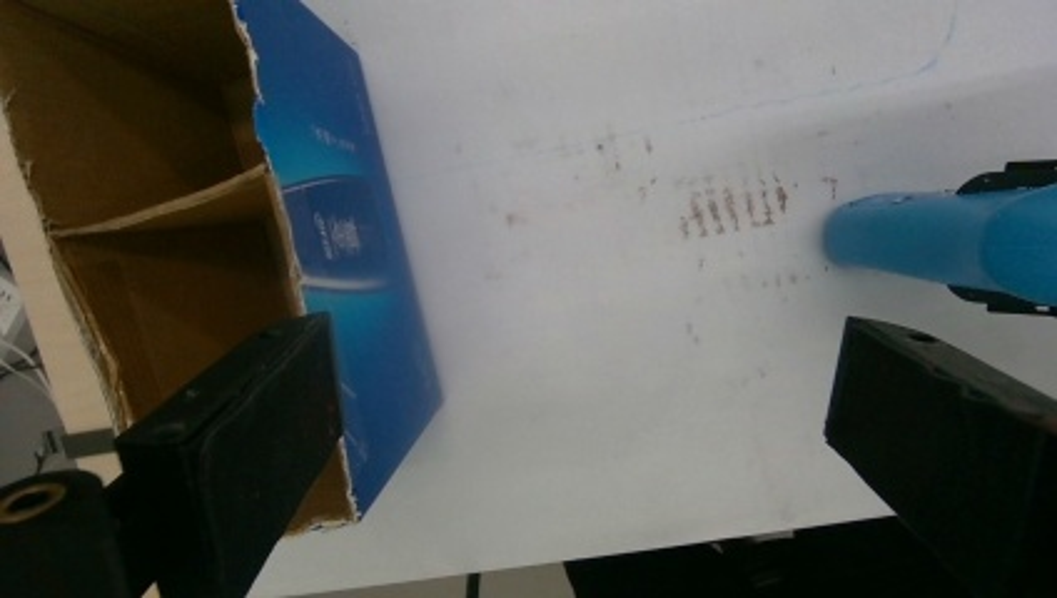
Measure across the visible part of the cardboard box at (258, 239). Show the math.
Physical span ≈ 17.3 cm
Edges: (63, 287), (393, 207)
Span in pixels = sqrt((393 - 63)^2 + (287 - 207)^2) = 340 px
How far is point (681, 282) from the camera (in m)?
0.371
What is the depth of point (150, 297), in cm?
26.0
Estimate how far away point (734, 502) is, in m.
0.394
